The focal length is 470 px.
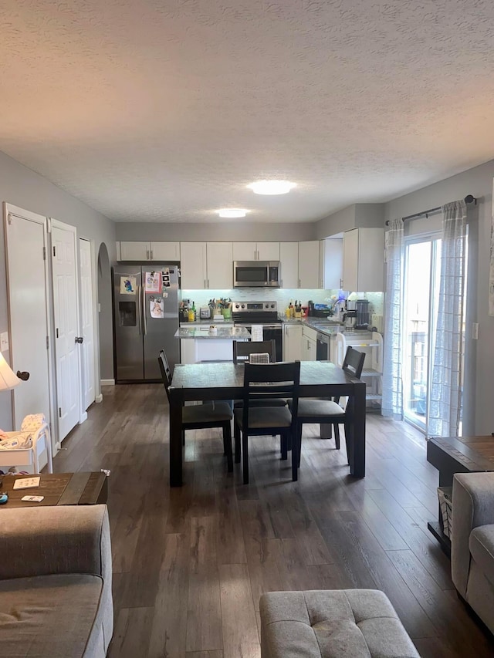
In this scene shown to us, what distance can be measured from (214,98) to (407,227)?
3328mm

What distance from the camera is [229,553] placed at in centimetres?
267

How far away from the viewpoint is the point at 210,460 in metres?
4.08

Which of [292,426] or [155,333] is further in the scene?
[155,333]

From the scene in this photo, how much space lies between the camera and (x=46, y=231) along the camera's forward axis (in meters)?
4.05

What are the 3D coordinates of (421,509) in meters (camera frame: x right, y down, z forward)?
(1.18, 1.22, 3.17)

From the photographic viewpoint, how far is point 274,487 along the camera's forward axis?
3.54 m

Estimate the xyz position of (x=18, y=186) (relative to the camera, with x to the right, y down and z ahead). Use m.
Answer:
(-1.70, -1.06, 3.49)

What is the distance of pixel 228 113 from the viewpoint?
8.00 ft

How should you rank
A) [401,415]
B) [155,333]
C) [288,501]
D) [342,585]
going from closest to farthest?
[342,585] < [288,501] < [401,415] < [155,333]

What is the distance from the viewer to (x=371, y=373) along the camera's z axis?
18.0 feet

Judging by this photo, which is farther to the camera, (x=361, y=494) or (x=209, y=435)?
(x=209, y=435)

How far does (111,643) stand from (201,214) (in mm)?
5274

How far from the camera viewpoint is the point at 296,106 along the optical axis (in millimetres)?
2352

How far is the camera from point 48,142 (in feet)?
9.78

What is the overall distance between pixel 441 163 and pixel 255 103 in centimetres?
193

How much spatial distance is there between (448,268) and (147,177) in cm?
267

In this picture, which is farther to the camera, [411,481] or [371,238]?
[371,238]

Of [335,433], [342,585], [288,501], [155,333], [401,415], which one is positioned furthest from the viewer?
[155,333]

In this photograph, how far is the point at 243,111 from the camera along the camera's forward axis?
2.42 metres

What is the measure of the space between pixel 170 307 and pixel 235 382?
3521mm

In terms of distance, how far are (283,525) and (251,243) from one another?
5.20 m

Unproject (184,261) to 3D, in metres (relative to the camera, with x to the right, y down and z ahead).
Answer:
(-0.98, -1.06, 7.36)
